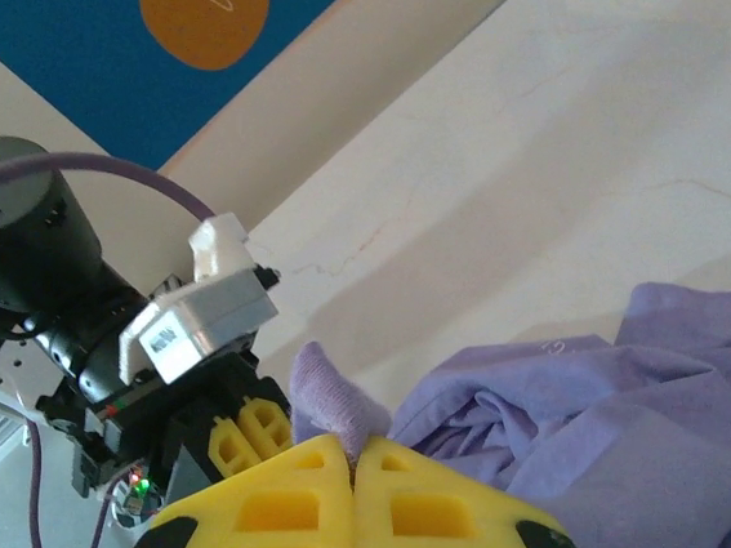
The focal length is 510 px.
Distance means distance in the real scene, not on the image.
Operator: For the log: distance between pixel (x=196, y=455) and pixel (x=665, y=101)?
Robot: roughly 464 mm
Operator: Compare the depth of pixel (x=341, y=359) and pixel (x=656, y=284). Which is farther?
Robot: Pixel (x=341, y=359) is farther.
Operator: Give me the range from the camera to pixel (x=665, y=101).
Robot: Pixel (x=665, y=101) sits about 444 mm away.
